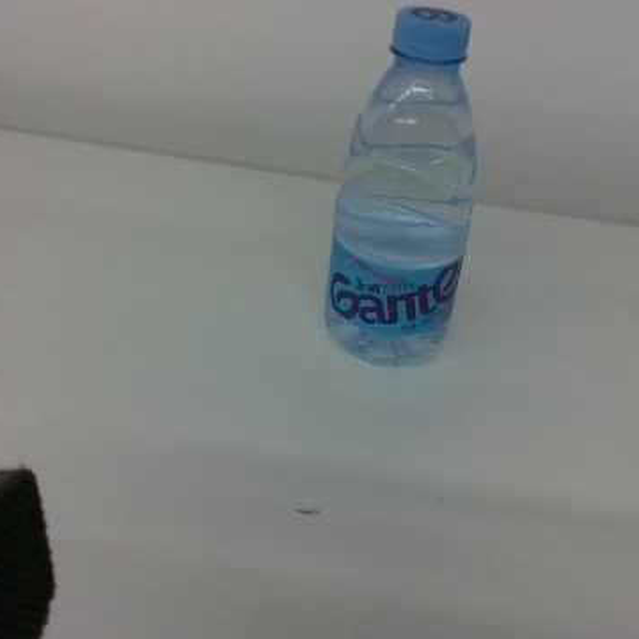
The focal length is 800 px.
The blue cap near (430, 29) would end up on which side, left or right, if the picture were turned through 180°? Left.
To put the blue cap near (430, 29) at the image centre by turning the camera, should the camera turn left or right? Right.
